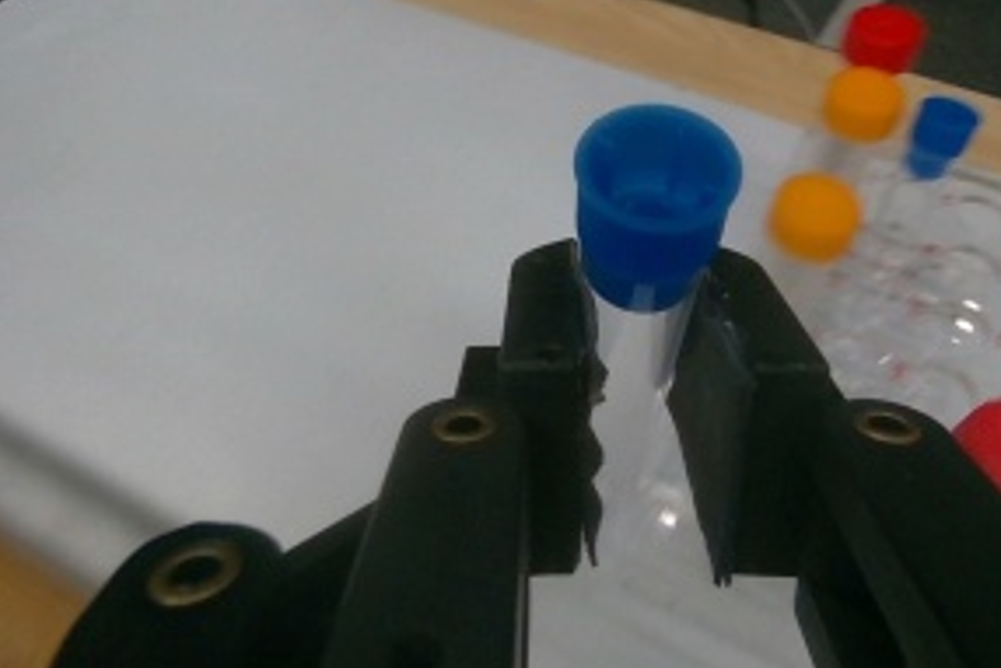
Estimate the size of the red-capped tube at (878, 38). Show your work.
True span ≈ 2.0 cm
Edge pixels: (845, 38), (922, 38)
Span in the image = 922 - 845 = 77 px
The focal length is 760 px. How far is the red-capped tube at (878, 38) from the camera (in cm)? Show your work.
Distance = focal length * true span / span in the image = 760 * 2.0 / 77 = 19.7 cm
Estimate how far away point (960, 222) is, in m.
0.24
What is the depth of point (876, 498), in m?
0.06
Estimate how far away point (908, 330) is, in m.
0.22
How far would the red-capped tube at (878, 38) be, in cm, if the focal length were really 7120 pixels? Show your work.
Distance = focal length * true span / span in the image = 7120 * 2.0 / 77 = 184.9 cm
